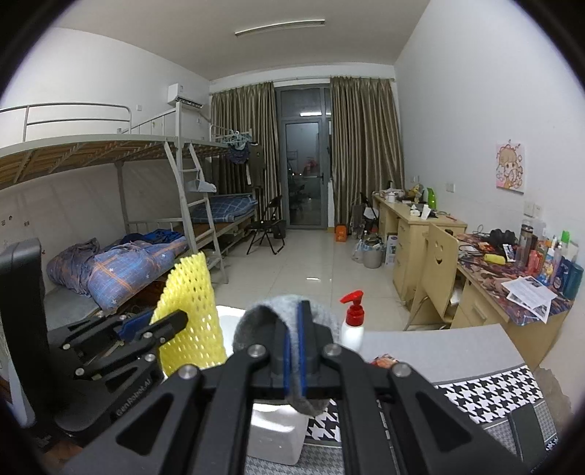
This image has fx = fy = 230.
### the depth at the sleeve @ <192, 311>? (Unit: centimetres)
17.6 cm

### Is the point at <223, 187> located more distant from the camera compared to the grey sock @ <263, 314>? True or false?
true

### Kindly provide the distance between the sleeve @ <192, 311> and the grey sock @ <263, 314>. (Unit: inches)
4.0 in

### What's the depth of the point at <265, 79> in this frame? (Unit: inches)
121.5 in

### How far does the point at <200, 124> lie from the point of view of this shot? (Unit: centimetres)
324.8 cm

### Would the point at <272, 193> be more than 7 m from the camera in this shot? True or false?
false

